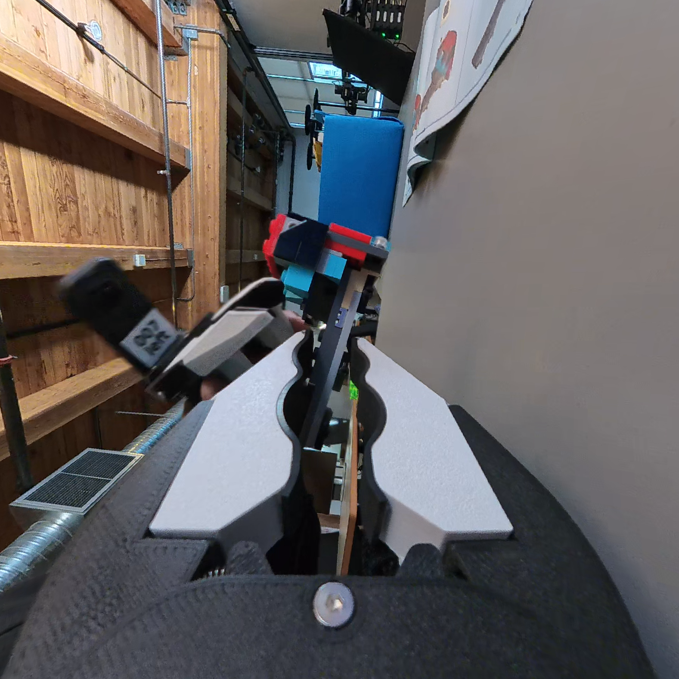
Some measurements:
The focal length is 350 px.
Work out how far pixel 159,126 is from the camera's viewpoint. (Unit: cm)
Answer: approximately 438.8cm
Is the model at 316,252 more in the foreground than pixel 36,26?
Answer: yes
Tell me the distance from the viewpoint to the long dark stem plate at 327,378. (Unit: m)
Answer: approximately 0.130m
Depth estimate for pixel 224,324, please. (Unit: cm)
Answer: approximately 18.2cm
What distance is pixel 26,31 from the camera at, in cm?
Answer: approximately 271.0cm
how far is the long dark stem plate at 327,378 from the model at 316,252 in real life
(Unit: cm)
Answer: approximately 4.6cm
